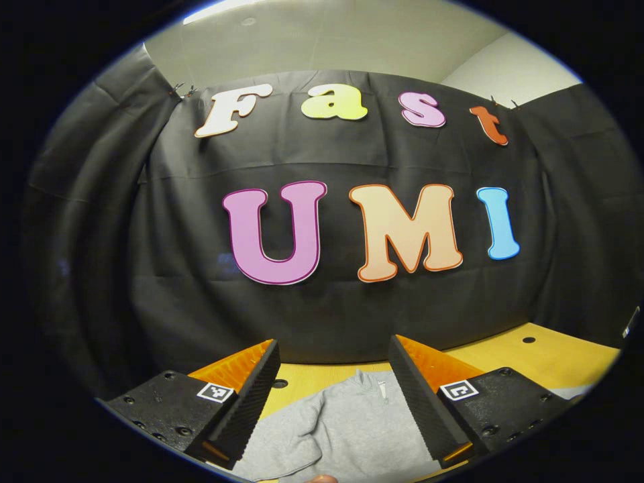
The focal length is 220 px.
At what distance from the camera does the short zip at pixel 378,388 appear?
approx. 407 millimetres
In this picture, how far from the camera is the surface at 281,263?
approx. 580 millimetres
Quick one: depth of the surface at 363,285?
approx. 573 millimetres
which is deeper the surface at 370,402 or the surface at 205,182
the surface at 205,182
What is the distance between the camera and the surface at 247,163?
approx. 614 millimetres
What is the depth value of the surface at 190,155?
approx. 623 millimetres
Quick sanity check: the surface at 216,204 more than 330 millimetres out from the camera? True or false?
true
